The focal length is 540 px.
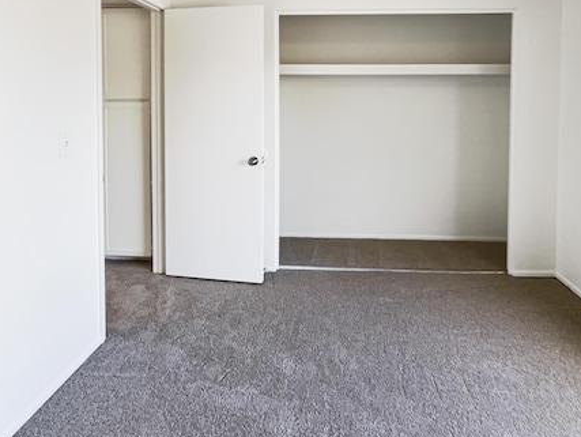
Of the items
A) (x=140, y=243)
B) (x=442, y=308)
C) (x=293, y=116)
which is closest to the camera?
(x=442, y=308)

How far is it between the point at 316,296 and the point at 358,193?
2.10m

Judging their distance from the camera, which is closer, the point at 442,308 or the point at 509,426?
the point at 509,426

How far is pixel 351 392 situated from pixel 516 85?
2.84 meters

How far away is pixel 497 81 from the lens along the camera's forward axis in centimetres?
533

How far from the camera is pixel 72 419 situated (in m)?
2.31

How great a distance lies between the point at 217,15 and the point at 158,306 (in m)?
2.15

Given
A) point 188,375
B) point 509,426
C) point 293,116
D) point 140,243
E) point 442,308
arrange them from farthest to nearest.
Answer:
point 293,116 > point 140,243 > point 442,308 > point 188,375 > point 509,426

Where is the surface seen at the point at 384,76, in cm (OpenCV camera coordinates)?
(96, -144, 541)

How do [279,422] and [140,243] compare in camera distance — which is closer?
[279,422]

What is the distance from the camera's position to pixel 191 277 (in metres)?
4.32

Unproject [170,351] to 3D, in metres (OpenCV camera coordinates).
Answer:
(-0.63, 0.71, 2.93)

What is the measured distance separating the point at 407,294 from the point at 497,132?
2477 millimetres

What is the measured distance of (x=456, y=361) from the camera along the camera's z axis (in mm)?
2757

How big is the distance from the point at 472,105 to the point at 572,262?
212 centimetres

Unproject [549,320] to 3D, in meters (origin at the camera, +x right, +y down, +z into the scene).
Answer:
(1.60, 0.63, 3.28)

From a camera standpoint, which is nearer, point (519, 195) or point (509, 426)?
point (509, 426)

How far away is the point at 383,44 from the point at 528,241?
2.45 m

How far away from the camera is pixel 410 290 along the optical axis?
393 centimetres

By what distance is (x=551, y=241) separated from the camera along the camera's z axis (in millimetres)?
4181

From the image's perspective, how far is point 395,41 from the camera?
17.5ft

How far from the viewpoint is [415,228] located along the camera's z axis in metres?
5.67

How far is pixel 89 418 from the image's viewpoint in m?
2.31
